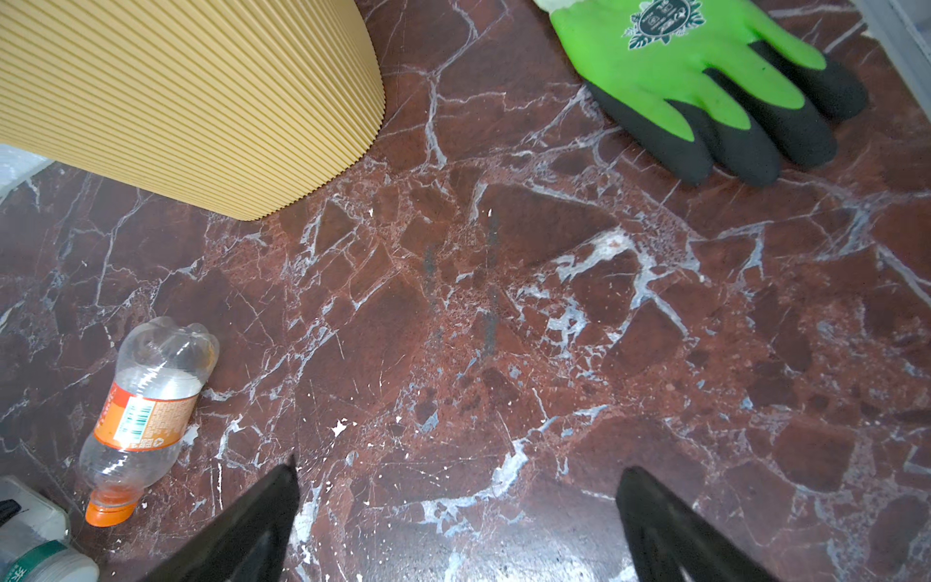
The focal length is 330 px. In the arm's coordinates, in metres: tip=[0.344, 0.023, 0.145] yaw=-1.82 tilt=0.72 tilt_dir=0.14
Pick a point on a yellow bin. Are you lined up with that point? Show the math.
Yellow bin: pixel (218, 104)
Spot straight below the gripper: (512, 410)
Error right in the image ≈ -0.147 m
Error up in the image ≈ 0.169 m
Image right, in the arm's axes = (cos(yaw), sin(yaw)) = (cos(-1.82), sin(-1.82)) = (-0.247, -0.969)
Image up, in the arm's axes = (-sin(yaw), cos(yaw)) = (0.969, -0.247)
Move = error right · image right + error up · image up = -0.147 · (-0.247, -0.969) + 0.169 · (0.969, -0.247) = (0.200, 0.101) m
New position = tip + move = (0.344, 0.023) + (0.200, 0.101) = (0.544, 0.124) m
Distance to move = √(0.200² + 0.101²) = 0.224 m
Lined up (within 0.02 m)? 0.224 ≥ 0.02, so no
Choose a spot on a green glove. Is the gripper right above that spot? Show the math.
Green glove: pixel (715, 88)
Spot straight below the gripper: (512, 410)
Error right in the image ≈ 0.130 m
Error up in the image ≈ 0.181 m
Image right, in the arm's axes = (cos(yaw), sin(yaw)) = (cos(-1.82), sin(-1.82)) = (-0.247, -0.969)
Image up, in the arm's axes = (-sin(yaw), cos(yaw)) = (0.969, -0.247)
Move = error right · image right + error up · image up = 0.130 · (-0.247, -0.969) + 0.181 · (0.969, -0.247) = (0.143, -0.171) m
New position = tip + move = (0.344, 0.023) + (0.143, -0.171) = (0.487, -0.148) m
Distance to move = √(0.143² + (-0.171)²) = 0.223 m
Lined up (within 0.02 m)? 0.223 ≥ 0.02, so no
